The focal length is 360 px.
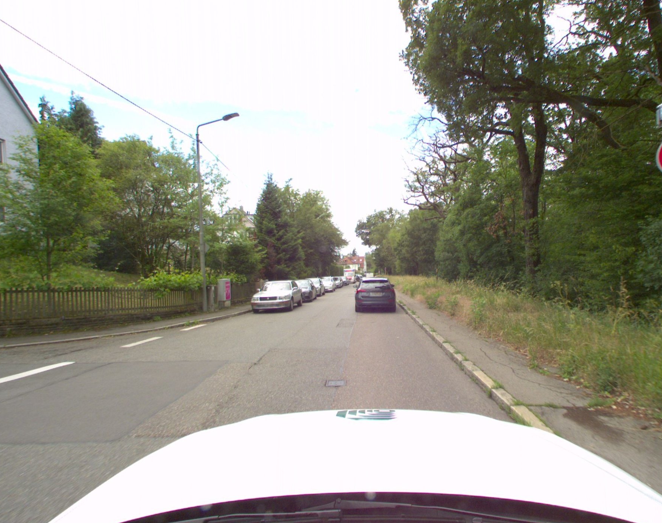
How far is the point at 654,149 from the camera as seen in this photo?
3.07m

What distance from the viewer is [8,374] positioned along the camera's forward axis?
6.28m

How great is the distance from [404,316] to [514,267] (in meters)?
9.46

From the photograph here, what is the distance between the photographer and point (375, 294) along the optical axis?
14.3 metres

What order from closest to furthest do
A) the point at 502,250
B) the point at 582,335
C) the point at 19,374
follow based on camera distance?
1. the point at 582,335
2. the point at 19,374
3. the point at 502,250

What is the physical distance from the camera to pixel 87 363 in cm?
690

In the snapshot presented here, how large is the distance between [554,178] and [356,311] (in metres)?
8.44

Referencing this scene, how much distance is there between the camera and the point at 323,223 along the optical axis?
5064 centimetres

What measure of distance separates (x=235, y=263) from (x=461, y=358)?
1741 centimetres

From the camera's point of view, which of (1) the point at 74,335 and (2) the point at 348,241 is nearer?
(1) the point at 74,335

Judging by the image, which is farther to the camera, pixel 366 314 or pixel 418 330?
pixel 366 314

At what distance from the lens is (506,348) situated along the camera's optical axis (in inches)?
259

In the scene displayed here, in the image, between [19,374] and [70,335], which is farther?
[70,335]

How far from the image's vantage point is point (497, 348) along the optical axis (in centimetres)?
666

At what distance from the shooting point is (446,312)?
12802 mm

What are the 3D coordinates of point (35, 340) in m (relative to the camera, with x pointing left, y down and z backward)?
(7.05, 1.88, -9.29)

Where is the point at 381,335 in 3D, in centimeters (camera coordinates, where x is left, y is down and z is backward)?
(-132, 186, -906)

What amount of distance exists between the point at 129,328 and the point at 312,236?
123 ft

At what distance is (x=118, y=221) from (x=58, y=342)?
9.66 meters

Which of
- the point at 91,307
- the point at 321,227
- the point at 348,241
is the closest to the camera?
the point at 91,307

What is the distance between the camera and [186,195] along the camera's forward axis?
17.0m

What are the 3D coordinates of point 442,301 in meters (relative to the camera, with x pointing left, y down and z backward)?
(-4.48, 1.58, -14.04)

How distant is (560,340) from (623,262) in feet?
21.1
